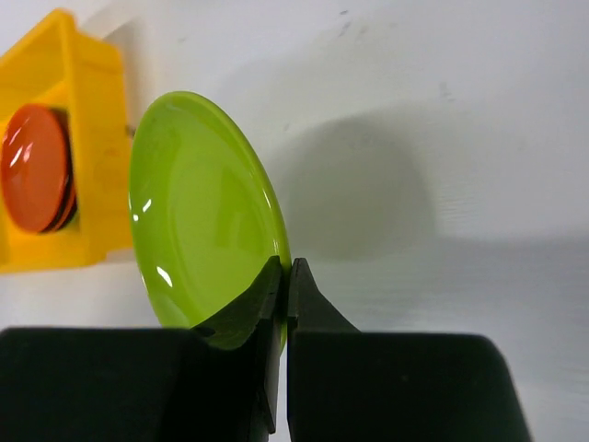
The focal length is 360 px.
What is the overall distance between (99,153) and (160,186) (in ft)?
0.572

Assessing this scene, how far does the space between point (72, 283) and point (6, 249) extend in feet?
0.619

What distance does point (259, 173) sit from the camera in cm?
13.8

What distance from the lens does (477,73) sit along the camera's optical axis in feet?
0.688

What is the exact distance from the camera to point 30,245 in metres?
0.514

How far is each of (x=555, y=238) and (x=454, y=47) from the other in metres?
0.124

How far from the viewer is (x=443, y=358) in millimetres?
32

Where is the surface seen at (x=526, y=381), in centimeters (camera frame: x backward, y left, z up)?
(-20.2, -12.7, -9.2)

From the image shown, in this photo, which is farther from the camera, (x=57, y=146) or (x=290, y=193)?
(x=57, y=146)

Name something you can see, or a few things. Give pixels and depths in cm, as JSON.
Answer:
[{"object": "glossy black plate", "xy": [67, 178], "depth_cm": 38.3}, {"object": "orange-red round plate", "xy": [35, 165], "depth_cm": 41.5}]

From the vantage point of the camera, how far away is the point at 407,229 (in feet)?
0.770

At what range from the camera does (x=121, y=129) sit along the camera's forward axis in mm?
378

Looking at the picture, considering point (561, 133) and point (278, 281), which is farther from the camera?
point (561, 133)

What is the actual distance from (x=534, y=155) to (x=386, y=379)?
0.211 meters

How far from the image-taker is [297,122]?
0.275m

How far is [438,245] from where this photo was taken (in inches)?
8.85

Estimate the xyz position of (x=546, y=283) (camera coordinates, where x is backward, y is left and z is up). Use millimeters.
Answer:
(-196, -133, -35)

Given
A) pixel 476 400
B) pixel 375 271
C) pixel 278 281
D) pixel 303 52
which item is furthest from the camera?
pixel 303 52
